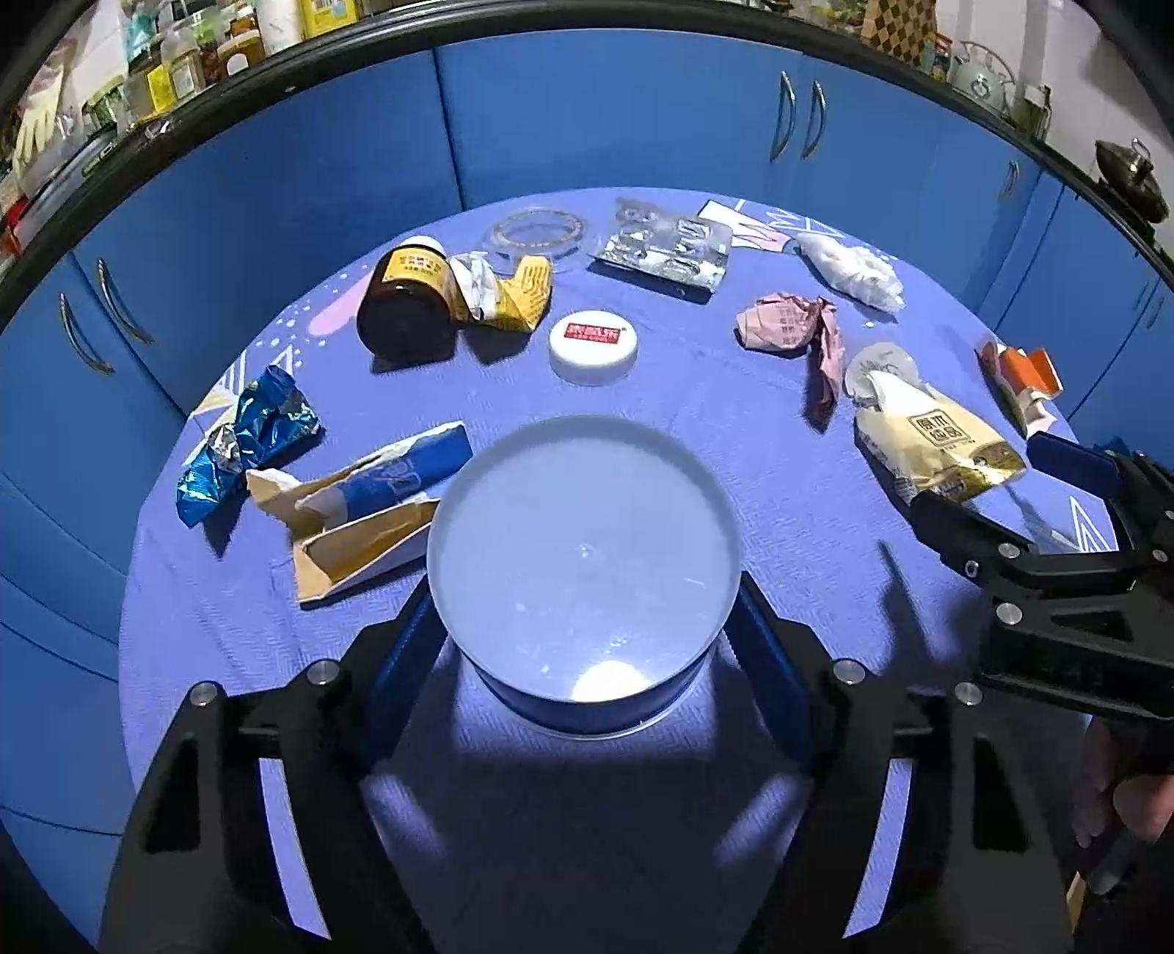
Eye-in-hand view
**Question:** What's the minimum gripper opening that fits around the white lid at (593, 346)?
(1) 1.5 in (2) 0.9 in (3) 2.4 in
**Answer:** 1

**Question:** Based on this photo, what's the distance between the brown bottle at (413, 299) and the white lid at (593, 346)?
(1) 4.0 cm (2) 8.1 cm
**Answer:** 2

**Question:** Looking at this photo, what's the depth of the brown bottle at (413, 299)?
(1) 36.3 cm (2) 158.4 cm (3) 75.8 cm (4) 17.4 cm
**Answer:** 4

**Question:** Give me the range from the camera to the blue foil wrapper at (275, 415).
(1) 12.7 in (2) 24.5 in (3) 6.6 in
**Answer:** 3

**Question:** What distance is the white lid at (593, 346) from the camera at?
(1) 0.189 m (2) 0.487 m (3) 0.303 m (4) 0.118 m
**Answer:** 1

